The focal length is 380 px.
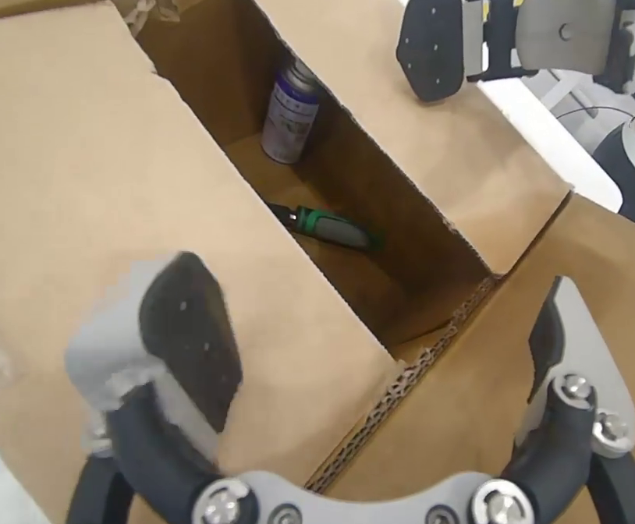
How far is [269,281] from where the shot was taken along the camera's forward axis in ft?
0.498

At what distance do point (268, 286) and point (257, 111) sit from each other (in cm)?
23.6

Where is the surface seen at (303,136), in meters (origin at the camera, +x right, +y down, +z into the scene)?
(-0.011, -0.108, 0.323)

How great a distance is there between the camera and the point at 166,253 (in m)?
0.143

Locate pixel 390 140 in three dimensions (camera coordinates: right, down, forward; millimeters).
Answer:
(41, -68, 204)

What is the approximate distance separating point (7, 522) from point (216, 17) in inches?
12.73

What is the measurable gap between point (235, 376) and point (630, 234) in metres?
0.243

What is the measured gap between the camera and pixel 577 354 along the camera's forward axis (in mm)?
82

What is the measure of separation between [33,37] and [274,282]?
0.476 ft

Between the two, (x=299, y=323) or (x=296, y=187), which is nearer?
(x=299, y=323)

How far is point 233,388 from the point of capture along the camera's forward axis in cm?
12.1

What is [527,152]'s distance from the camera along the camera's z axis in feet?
0.770

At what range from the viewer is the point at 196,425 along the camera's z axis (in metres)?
0.093

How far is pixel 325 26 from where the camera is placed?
0.222 meters

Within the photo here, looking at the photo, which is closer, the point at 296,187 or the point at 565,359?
the point at 565,359

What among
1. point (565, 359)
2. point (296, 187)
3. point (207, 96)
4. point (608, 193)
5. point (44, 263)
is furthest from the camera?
point (608, 193)

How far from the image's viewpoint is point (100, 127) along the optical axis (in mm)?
155

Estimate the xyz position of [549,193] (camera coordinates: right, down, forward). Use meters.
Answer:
(0.150, -0.045, 0.224)

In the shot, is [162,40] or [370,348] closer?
[370,348]

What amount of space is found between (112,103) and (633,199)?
6.226ft

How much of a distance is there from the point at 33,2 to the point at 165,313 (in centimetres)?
17.1

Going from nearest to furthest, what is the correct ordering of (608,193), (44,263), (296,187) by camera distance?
(44,263) < (296,187) < (608,193)

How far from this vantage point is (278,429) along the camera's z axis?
0.132m
